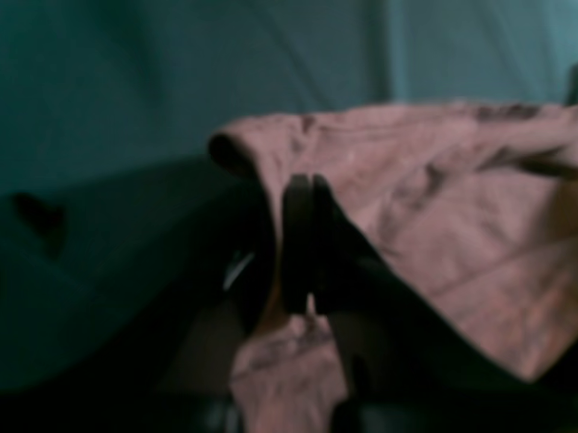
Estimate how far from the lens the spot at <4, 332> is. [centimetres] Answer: 11.5
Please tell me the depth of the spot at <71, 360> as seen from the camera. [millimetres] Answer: 126
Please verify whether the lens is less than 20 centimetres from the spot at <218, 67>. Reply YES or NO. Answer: YES.
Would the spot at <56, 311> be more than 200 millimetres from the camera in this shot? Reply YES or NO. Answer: NO.
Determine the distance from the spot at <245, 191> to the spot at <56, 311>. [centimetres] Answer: 8.8
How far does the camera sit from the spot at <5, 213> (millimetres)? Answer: 112
